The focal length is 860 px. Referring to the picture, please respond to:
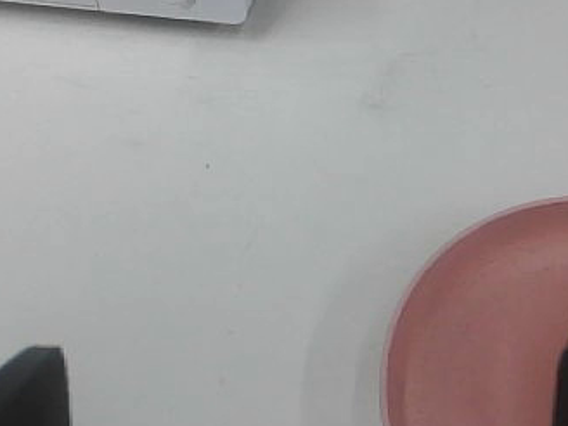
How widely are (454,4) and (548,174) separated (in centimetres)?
15.1

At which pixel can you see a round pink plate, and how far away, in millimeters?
(487, 354), 388 millimeters

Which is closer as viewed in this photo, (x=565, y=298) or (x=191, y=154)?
(x=565, y=298)

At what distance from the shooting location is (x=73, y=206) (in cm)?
46.1

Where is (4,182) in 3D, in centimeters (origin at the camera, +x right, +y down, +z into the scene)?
(-15.1, -1.7, 47.3)

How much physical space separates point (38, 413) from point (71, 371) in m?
0.31

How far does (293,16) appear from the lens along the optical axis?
1.812ft

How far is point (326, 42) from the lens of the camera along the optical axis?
536 millimetres

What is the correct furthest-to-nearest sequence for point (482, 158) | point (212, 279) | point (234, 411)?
point (482, 158)
point (212, 279)
point (234, 411)

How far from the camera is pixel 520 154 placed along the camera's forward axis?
0.47 meters

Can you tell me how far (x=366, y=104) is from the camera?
500mm

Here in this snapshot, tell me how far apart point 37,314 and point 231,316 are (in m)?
0.09

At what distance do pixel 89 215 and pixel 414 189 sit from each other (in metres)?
0.17

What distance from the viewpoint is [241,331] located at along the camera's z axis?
409 mm

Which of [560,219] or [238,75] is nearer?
[560,219]

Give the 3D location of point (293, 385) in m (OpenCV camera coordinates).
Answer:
(0.004, 0.077, 0.391)

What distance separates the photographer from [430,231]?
0.44 metres

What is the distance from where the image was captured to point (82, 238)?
1.469 ft
